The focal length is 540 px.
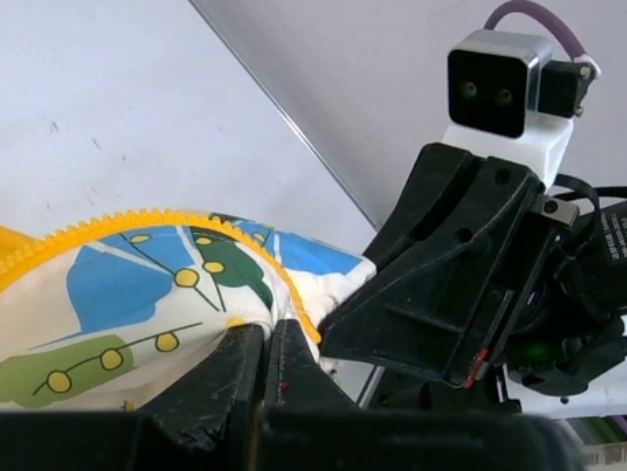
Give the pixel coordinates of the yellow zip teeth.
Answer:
(128,218)

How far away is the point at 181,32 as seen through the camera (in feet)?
2.14

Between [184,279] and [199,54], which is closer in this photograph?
[184,279]

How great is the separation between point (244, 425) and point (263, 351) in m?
0.04

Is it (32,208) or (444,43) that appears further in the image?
(444,43)

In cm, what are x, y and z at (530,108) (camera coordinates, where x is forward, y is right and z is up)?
(26.2, 10.2, 6.0)

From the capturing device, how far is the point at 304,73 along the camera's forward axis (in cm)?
75.5

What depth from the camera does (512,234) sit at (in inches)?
9.80

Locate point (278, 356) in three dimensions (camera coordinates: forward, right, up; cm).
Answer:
(10.9, -0.7, -2.5)

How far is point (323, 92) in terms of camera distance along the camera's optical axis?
758 mm

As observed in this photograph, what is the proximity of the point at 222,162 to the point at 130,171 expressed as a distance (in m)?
0.12

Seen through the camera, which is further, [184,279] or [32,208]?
[32,208]

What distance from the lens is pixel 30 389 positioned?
123 mm

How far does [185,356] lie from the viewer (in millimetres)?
128

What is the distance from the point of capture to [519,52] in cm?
25.3

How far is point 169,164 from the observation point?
545mm

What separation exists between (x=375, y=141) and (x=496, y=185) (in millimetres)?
528

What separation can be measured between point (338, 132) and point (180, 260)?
0.66 metres
